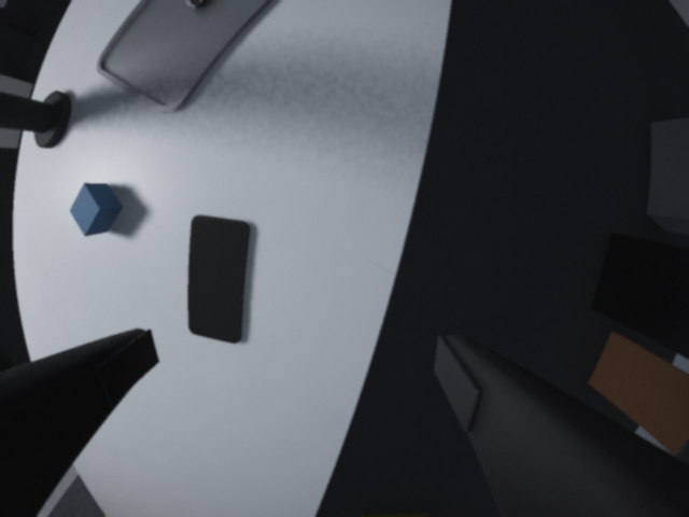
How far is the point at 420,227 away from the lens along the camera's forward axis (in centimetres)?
120.0

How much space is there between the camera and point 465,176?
1163 millimetres

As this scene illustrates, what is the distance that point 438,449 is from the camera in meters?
1.47

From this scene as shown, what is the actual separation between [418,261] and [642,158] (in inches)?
77.90

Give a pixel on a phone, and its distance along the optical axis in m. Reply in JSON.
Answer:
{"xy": [216, 277], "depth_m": 0.286}

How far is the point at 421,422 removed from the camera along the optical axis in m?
1.41

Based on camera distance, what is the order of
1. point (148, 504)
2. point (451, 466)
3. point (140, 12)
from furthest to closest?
point (451, 466) → point (148, 504) → point (140, 12)

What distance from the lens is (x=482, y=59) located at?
1.05 m

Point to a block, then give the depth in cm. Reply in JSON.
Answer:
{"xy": [95, 208], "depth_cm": 22.9}

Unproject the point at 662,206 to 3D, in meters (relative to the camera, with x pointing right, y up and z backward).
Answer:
(2.257, 0.370, -1.083)

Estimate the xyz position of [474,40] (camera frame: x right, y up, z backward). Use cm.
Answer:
(64.7, 108.7, -102.9)

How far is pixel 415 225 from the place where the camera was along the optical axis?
119.7 cm

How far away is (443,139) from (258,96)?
42.24 inches

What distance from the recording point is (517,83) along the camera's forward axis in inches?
42.38

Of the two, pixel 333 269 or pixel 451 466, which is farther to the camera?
pixel 451 466

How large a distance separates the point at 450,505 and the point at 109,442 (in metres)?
2.55

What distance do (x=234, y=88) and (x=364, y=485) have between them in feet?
7.06

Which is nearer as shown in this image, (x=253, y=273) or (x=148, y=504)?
(x=253, y=273)

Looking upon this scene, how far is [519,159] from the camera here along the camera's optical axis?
1155 millimetres
